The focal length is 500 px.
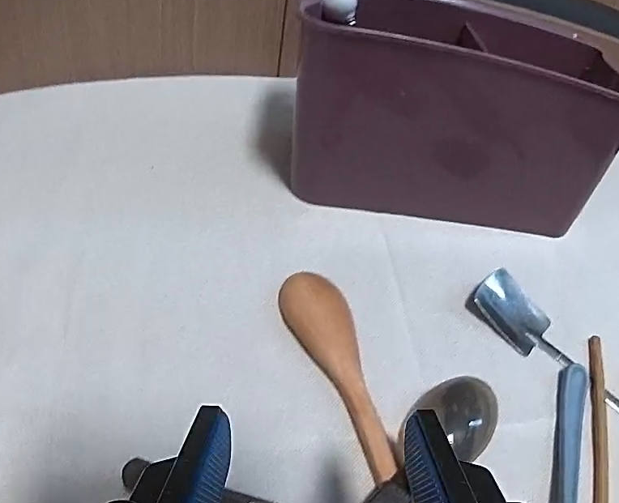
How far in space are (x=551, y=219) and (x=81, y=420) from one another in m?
0.269

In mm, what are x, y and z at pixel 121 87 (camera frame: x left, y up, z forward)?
(141, 125, 342)

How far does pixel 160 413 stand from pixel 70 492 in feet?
0.155

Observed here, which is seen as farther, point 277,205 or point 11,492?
point 277,205

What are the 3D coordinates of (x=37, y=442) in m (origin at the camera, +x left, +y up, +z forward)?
(0.105, -0.071, 0.160)

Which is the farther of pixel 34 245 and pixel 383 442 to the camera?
pixel 34 245

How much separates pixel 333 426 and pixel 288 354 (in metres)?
0.037

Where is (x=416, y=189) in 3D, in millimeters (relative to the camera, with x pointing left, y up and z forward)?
(-57, 34, 262)

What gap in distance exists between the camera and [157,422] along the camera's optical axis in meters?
0.176

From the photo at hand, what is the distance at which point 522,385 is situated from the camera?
8.13 inches

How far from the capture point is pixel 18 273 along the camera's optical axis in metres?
0.215

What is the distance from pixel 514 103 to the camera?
21.9 centimetres

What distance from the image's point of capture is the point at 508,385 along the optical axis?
20.6cm

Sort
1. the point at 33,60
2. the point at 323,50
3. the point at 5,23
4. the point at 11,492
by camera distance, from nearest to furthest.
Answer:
1. the point at 11,492
2. the point at 323,50
3. the point at 5,23
4. the point at 33,60

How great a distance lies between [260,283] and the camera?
230mm

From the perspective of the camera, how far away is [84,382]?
7.16 inches

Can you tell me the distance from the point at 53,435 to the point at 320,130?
181 mm

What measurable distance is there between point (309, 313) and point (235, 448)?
6.7 centimetres

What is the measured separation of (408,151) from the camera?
0.244 metres

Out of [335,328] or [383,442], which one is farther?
[335,328]

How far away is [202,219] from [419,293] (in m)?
0.116

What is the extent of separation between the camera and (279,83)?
1.198ft

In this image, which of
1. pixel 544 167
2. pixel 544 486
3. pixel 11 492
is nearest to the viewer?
pixel 11 492
